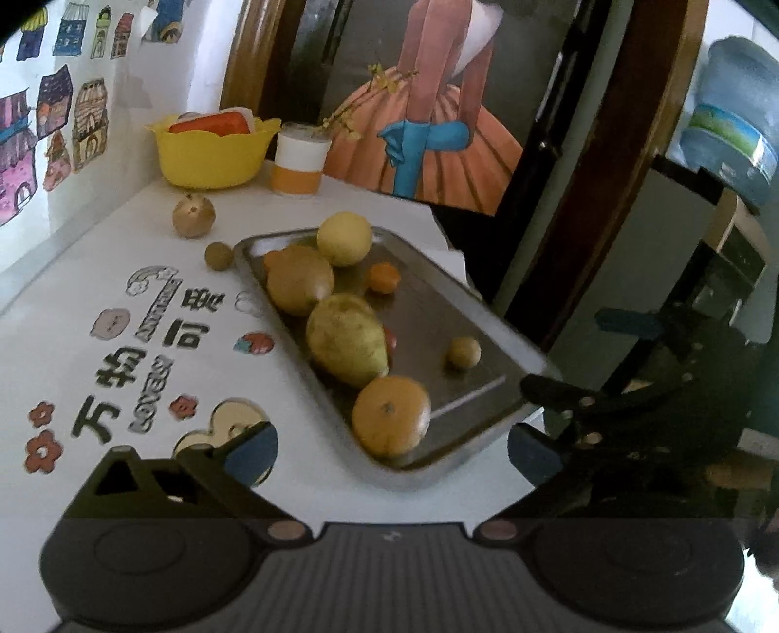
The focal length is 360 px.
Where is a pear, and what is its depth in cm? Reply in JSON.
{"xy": [347, 339], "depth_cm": 22.9}
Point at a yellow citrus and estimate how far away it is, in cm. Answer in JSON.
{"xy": [344, 239], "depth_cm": 34.3}
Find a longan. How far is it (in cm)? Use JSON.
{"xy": [464, 353], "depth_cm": 28.3}
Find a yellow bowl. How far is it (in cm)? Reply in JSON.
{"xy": [214, 151], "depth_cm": 38.7}
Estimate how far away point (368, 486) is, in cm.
19.7
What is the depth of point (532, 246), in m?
1.09
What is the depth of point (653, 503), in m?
0.06
